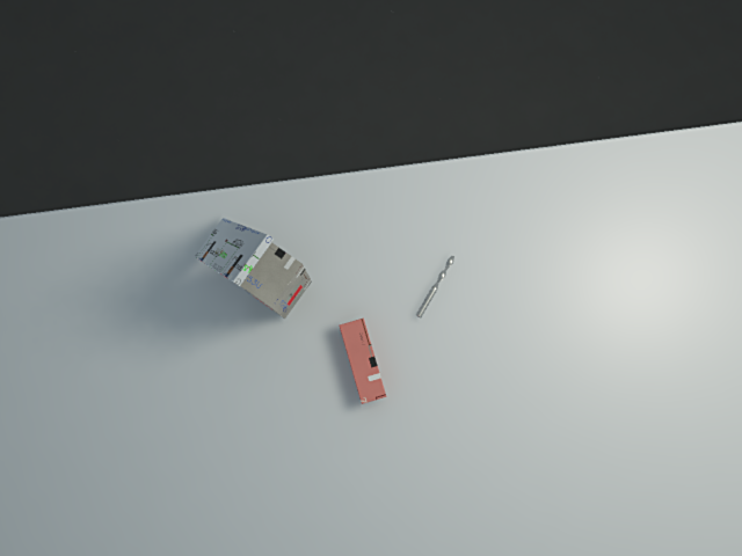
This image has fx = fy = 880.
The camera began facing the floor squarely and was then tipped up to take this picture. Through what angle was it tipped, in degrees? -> 7
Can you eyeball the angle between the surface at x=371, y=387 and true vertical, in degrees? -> 90
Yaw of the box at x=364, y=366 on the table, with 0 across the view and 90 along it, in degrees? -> 74
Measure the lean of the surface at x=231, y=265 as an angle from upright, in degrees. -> 27
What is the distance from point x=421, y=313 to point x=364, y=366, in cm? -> 8.4
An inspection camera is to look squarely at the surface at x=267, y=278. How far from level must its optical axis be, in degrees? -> 90
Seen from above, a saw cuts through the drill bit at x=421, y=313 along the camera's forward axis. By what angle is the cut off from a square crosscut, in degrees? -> 60
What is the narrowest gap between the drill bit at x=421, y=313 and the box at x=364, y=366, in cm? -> 5.5
